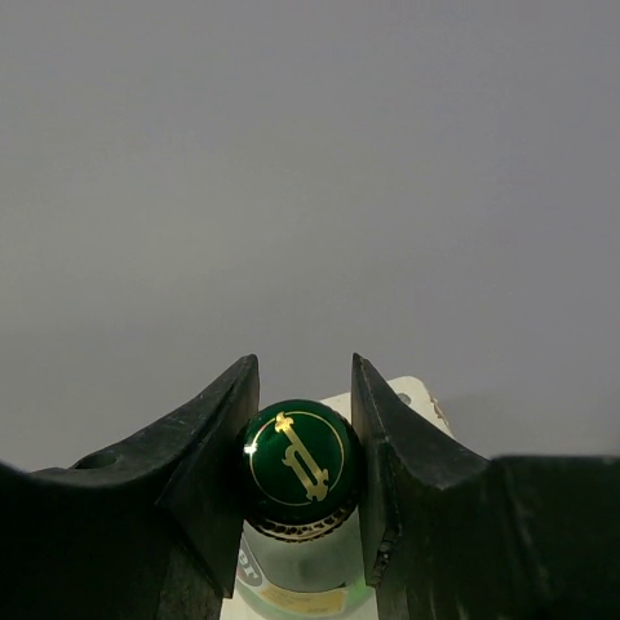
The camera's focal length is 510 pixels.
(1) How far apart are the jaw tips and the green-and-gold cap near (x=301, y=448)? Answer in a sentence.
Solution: The green-and-gold cap near (x=301, y=448) lies roughly 1.7 in from the fingertips.
